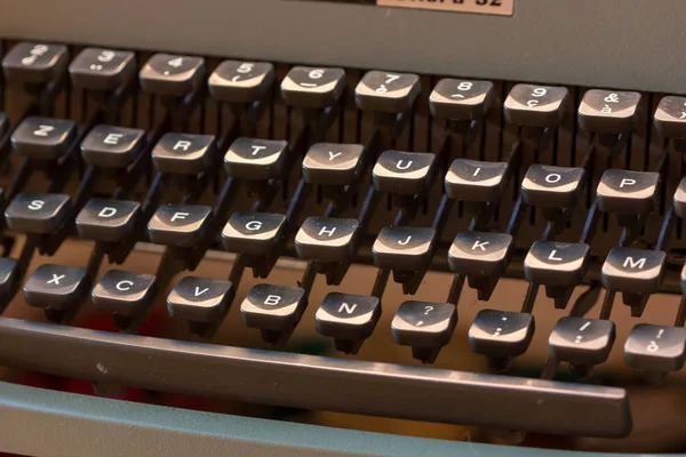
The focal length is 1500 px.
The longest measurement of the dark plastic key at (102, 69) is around 14 millimeters.
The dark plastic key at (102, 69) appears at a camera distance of 316 millimeters.
